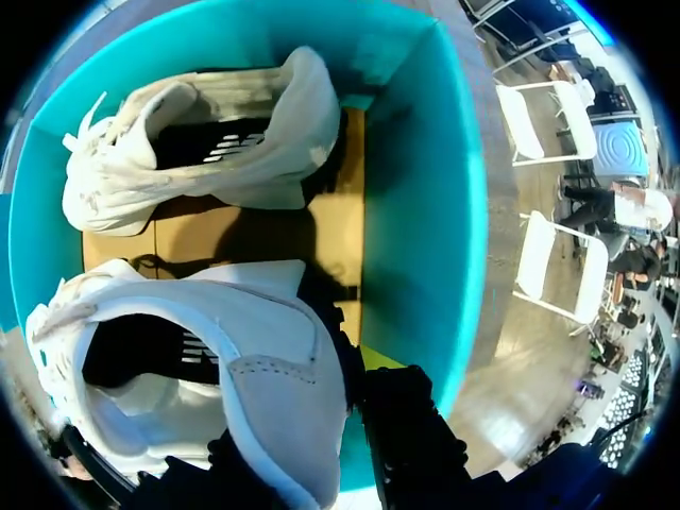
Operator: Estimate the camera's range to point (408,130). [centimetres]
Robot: Approximately 11.7cm.
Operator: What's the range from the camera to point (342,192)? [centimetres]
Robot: Approximately 19.8cm.
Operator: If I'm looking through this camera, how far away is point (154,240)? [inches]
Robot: Approximately 6.5in.
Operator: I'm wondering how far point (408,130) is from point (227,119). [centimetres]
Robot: Approximately 13.2cm.
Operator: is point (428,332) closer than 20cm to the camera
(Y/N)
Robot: Y.
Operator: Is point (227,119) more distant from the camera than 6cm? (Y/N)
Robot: Y.
